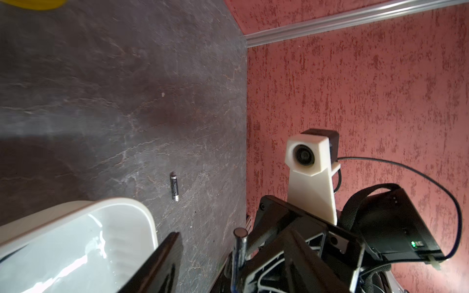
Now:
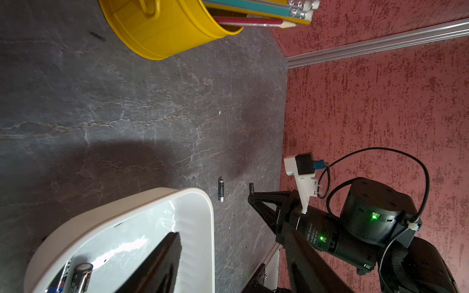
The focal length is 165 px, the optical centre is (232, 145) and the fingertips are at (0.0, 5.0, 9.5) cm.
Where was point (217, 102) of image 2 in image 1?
[158, 81]
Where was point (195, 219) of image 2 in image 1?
[132, 234]
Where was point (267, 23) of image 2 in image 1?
out of view
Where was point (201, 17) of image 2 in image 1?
out of view
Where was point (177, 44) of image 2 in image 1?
out of view
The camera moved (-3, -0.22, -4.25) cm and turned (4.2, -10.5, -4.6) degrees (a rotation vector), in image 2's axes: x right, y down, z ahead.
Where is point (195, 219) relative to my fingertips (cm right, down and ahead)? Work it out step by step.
Match in image 1: (132, 234)
Lens distortion: small
With the camera's turn undone = (132, 234) rotated by (-4.2, 10.5, 4.6) degrees = (160, 234)
Parallax in x = 160 − 195 = -35 px
Pixels from centre = 160 − 232 = -72 px
Depth = (focal length × move right − pixels from centre × move ahead) ÷ parallax = (165 × (-3) − (-72) × (-4.25)) ÷ (-35) = (-495 − 306) ÷ (-35) = -801 ÷ (-35) = 22.9 cm
Right of the camera ≈ -5.2 cm
Down from the camera ≈ 9.7 cm
From the fingertips = (right, down, depth) − fingertips = (-5.2, 9.7, 22.9) − (0.0, 5.0, 9.5) = (-5.2, 4.7, 13.4) cm
Would the fingertips close on that exact spot? no
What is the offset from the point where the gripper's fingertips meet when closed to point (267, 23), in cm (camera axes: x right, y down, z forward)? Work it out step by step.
Match in image 1: out of view, so can't triangulate
Depth by eye ≈ 15.6 cm
Right of the camera ≈ 3.3 cm
Down from the camera ≈ -10.8 cm
From the fingertips = (right, down, depth) − fingertips = (3.3, -10.8, 15.6) − (0.0, 5.0, 9.5) = (3.3, -15.8, 6.1) cm
Would the fingertips close on that exact spot? no
